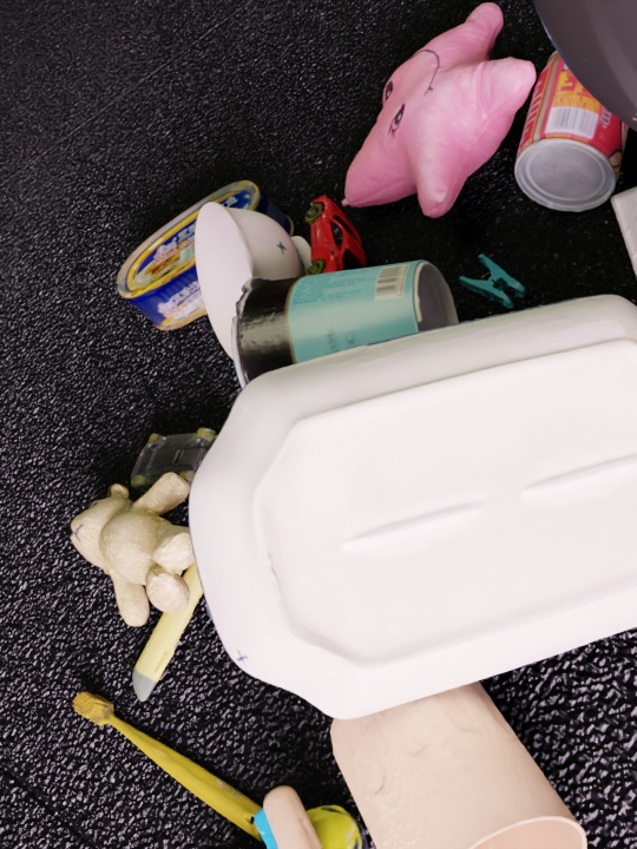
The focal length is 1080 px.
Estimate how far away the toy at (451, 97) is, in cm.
78.0
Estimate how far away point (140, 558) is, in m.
0.671
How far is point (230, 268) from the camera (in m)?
0.761
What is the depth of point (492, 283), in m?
0.703
